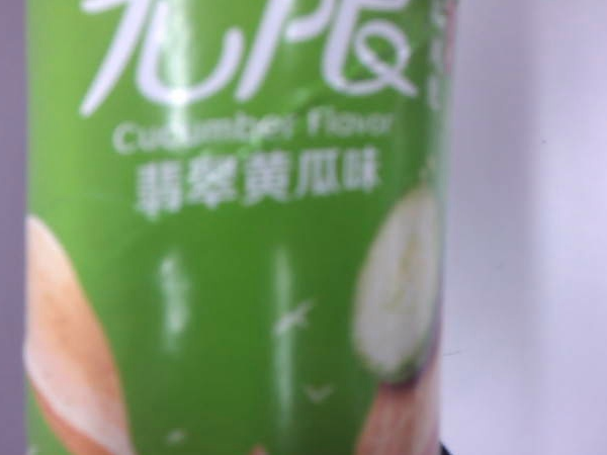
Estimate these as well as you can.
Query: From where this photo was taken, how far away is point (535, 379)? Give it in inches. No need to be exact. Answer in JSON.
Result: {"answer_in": 9}
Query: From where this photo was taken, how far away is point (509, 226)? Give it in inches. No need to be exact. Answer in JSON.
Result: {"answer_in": 10}
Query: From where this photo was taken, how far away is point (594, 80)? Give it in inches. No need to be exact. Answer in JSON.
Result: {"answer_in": 9}
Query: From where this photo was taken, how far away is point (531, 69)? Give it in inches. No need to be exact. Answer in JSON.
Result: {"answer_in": 10}
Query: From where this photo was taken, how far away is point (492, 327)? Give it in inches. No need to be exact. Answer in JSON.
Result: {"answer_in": 10}
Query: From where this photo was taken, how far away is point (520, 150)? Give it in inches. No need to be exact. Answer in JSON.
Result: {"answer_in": 10}
